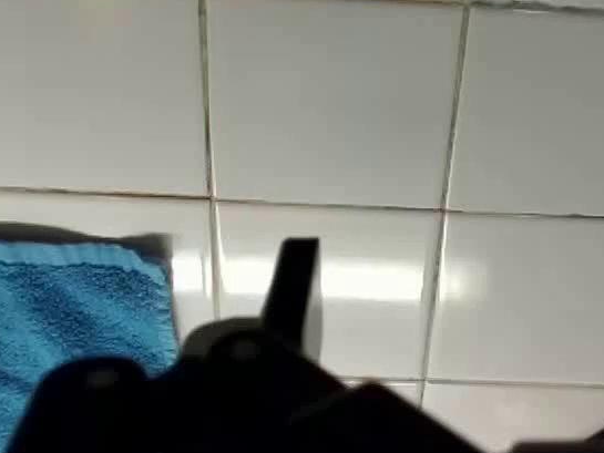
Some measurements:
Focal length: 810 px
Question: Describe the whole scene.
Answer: A surface of glossy white square tiles with thin, darker grout lines fills most of the view, and a bright light reflects off it. Part of a blue, towel-like cloth is at the left edge. Dark, blurry parts of what looks like the gripper cover the bottom of the picture.

Question: Would the spot at pixel 595,383 be farther from the viewpoint than the spot at 331,92? Answer yes or no.
Answer: Yes.

Question: Estimate depth: the spot at pixel 577,47.
Answer: Roughly 340 millimetres.

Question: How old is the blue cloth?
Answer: The photo can't show how old the blue cloth is.

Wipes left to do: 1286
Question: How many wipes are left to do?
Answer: There are 1286 wipes left to do.

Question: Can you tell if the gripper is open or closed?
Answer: Not clearly from this view

